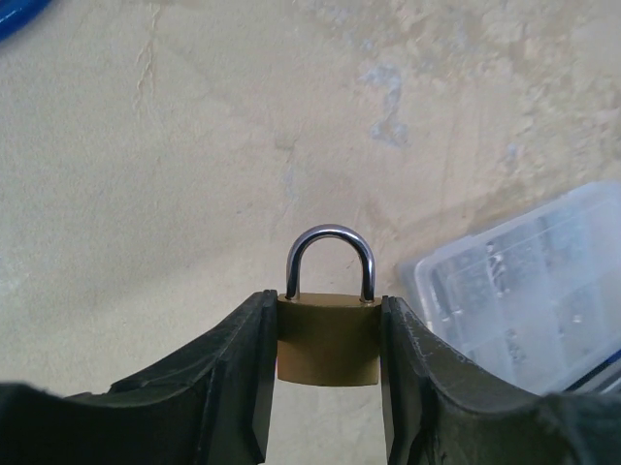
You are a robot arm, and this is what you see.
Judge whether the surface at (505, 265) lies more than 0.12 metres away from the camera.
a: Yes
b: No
a: Yes
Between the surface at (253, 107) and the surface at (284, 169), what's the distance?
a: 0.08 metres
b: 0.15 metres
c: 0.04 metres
c: 0.04 metres
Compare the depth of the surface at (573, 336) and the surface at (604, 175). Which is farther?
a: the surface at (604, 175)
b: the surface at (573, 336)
a: the surface at (604, 175)
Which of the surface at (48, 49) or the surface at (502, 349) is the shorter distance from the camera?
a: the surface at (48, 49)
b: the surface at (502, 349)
a: the surface at (48, 49)
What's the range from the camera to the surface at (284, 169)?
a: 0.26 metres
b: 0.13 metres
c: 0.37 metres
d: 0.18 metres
a: 0.26 metres
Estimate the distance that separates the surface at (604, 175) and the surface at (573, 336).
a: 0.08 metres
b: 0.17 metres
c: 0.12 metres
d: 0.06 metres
b: 0.17 metres
